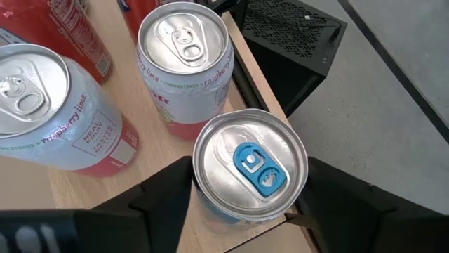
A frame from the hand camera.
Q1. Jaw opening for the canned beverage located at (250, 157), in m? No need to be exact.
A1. My estimate is 0.05 m.

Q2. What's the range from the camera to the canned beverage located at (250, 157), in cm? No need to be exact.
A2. About 10 cm.

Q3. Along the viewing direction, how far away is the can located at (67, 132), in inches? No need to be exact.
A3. Looks like 5 in.

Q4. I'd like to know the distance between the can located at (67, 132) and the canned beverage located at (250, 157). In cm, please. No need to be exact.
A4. Straight line: 10 cm.

